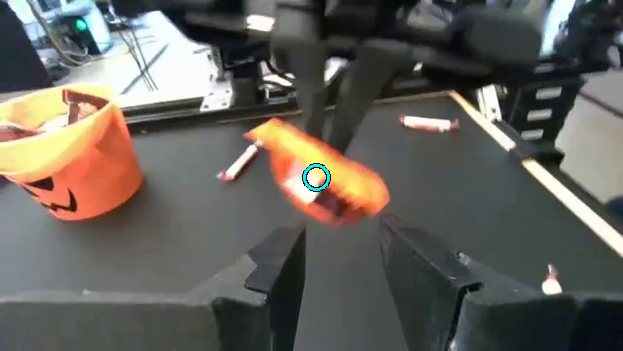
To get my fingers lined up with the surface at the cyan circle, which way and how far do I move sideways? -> It's 1 cm left.
